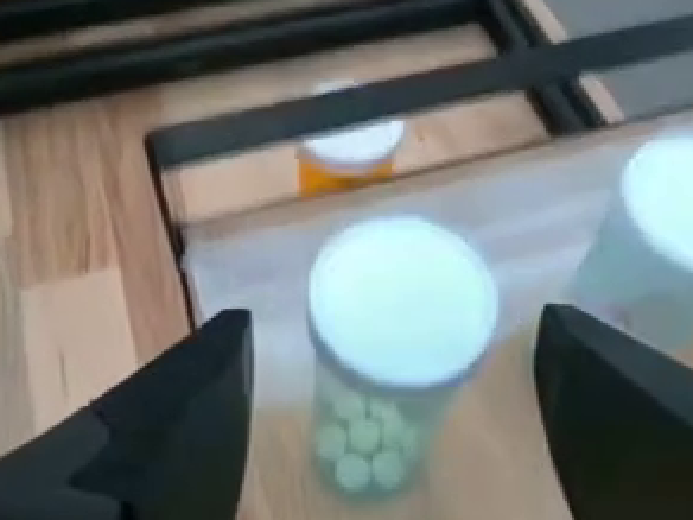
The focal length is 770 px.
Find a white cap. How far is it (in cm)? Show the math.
Location: (402, 281)
Edge pixels: (309, 302), (497, 302)
Size in pixels = 497 - 309 = 188 px
True size: about 2.5 cm
Distance = focal length * true size / size in pixels = 770 * 2.5 / 188 = 10.2 cm
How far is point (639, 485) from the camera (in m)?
0.077
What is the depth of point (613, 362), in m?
0.085
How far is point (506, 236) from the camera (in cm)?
18.0
